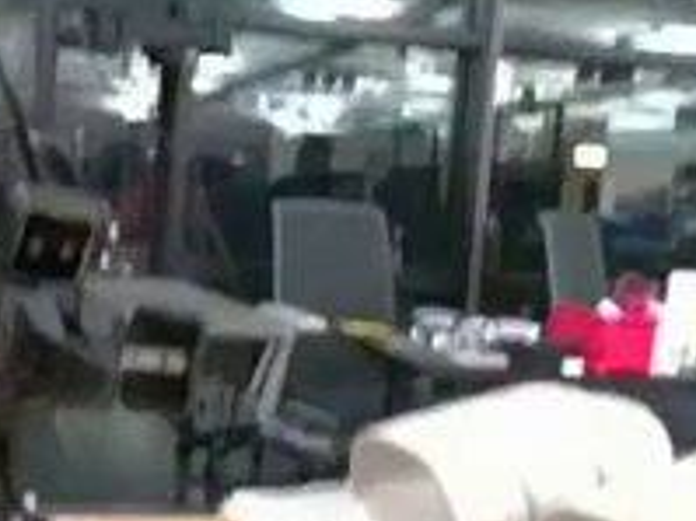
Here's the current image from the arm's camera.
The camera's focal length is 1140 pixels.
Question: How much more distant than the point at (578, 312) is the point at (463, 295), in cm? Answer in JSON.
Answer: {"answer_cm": 163}

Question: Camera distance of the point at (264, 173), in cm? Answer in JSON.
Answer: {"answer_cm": 421}

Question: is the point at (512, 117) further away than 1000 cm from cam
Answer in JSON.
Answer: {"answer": false}

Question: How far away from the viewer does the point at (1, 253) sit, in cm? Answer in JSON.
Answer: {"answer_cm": 62}

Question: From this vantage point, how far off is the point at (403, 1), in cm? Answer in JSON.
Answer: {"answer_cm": 431}

